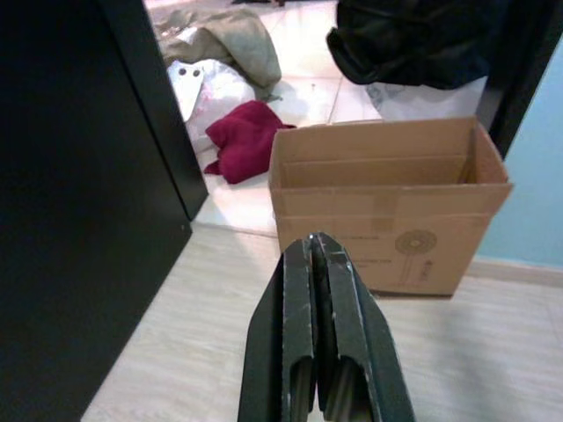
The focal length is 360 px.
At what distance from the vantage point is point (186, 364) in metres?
0.846

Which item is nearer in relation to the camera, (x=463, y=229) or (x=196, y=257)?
(x=463, y=229)

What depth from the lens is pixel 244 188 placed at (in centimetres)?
125.3

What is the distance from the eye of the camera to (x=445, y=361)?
0.797 metres

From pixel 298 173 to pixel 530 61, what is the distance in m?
0.464

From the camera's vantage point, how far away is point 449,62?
0.802 meters

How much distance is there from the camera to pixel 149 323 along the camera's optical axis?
92.6 centimetres

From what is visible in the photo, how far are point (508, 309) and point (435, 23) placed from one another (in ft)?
2.236

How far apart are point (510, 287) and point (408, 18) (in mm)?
693

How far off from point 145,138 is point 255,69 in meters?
0.747

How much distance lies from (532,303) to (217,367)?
0.768 m

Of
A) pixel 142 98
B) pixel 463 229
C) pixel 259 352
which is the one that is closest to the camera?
pixel 259 352

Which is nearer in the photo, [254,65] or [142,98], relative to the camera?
[142,98]

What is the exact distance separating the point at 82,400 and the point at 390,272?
0.727 m

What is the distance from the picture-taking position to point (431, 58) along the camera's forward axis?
2.663 feet

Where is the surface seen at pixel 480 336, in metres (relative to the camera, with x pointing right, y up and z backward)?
(0.450, -0.291, -0.828)

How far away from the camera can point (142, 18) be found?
81.3cm

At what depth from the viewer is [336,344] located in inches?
2.61

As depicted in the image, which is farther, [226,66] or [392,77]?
[226,66]

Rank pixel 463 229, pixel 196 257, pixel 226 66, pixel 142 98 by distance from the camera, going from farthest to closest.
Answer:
pixel 226 66 → pixel 196 257 → pixel 142 98 → pixel 463 229

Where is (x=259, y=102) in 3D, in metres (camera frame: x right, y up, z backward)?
(-0.088, 0.376, -1.260)

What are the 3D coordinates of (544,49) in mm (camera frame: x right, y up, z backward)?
(398, 247, -555)

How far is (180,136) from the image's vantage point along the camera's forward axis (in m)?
1.015
